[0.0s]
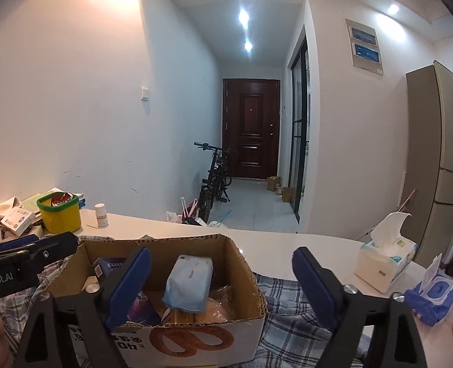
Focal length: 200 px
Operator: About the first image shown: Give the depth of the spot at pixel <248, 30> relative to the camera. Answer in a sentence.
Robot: The camera is separated from the spot at pixel <248, 30> by 7 feet.
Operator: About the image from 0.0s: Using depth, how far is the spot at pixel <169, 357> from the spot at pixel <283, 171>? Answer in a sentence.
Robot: The distance from the spot at pixel <169, 357> to the spot at pixel <283, 171> is 11 feet.
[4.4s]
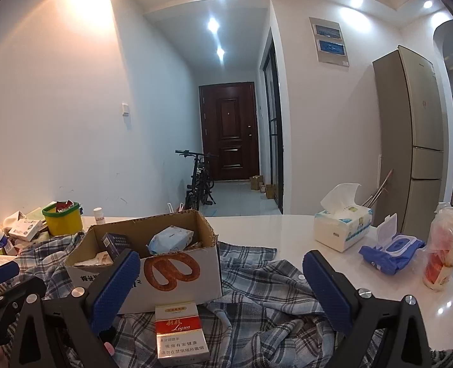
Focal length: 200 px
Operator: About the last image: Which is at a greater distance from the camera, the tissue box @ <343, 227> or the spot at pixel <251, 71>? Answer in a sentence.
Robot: Checking the tissue box @ <343, 227> against the spot at pixel <251, 71>, the farther from the camera turns out to be the spot at pixel <251, 71>.
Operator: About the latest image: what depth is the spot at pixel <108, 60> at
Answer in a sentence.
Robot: The spot at pixel <108, 60> appears at a camera distance of 3 feet.
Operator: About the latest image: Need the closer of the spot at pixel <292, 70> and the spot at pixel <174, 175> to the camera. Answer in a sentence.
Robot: When the spot at pixel <292, 70> and the spot at pixel <174, 175> are compared by distance to the camera, the closer is the spot at pixel <292, 70>.
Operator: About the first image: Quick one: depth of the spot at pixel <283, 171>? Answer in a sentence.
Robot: The z-distance from the camera to the spot at pixel <283, 171> is 11 feet.
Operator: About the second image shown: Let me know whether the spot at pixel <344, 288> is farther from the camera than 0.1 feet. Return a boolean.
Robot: True
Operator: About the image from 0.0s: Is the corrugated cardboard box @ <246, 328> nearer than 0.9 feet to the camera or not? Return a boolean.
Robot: True
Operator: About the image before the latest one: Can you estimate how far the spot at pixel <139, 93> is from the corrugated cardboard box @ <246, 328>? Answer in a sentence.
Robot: The real-world distance between the corrugated cardboard box @ <246, 328> and the spot at pixel <139, 93> is approximately 5 feet.
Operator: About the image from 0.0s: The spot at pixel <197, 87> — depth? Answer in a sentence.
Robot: Along the camera's viewing axis, the spot at pixel <197, 87> is 7 feet out.
